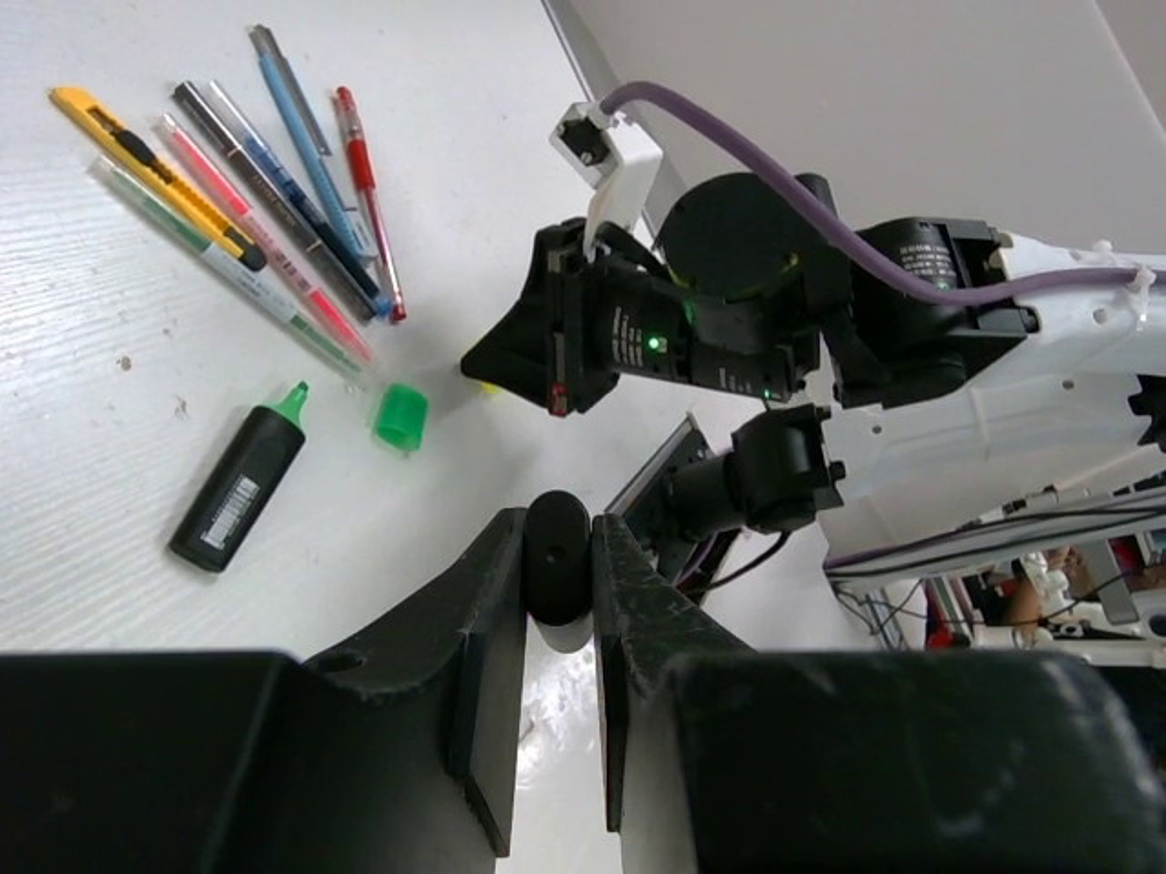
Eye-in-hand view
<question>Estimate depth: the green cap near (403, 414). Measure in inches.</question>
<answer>15.4 in.</answer>
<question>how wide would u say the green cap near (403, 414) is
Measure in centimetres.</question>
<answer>2.5 cm.</answer>
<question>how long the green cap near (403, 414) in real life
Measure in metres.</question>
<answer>0.035 m.</answer>
